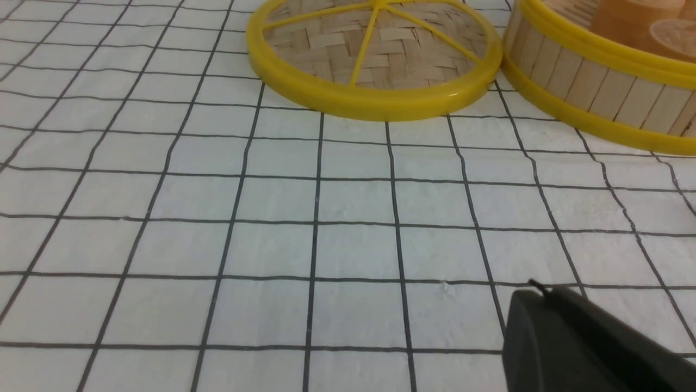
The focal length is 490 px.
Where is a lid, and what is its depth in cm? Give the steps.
Pixel: (374, 49)
Edges: (249, 60), (500, 60)
Size in pixels = 500 - 249 = 251 px
Actual size ≈ 20.6 cm
Distance from the camera = focal length * actual size / size in pixels = 490 * 20.6 / 251 = 40.2 cm
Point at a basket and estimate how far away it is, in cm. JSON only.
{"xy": [592, 81], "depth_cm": 35.0}
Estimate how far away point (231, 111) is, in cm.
36.0
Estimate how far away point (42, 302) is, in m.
0.238
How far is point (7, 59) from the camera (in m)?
0.395
